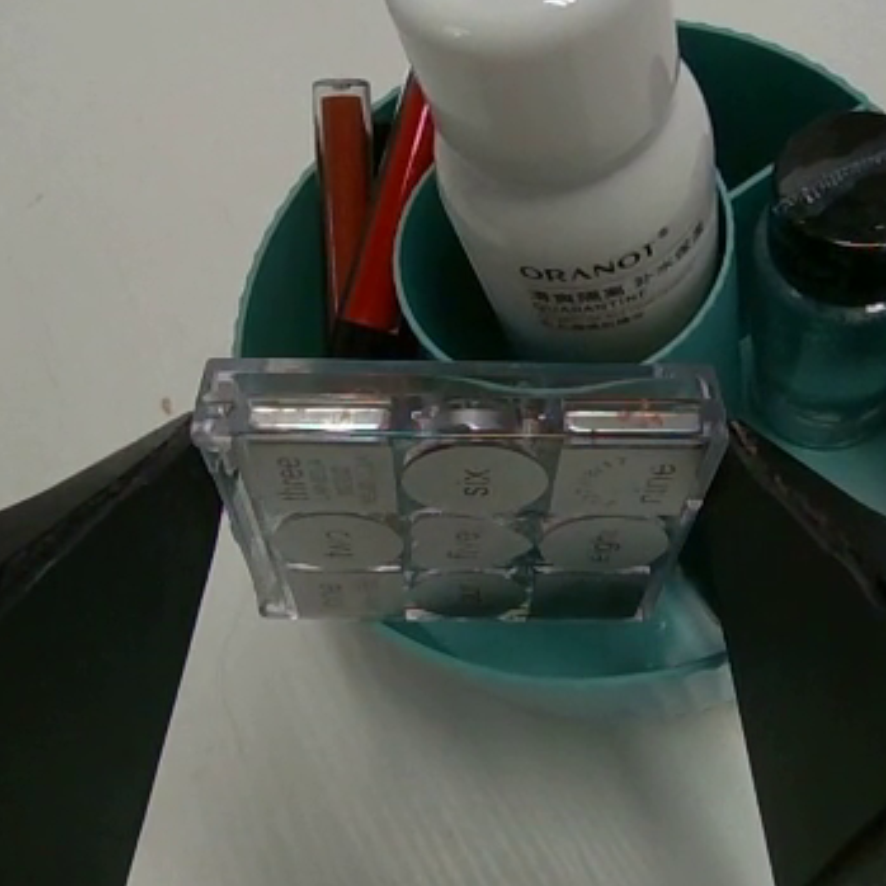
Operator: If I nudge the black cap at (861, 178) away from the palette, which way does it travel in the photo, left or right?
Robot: right
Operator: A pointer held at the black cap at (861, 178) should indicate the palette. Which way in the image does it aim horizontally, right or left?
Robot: left
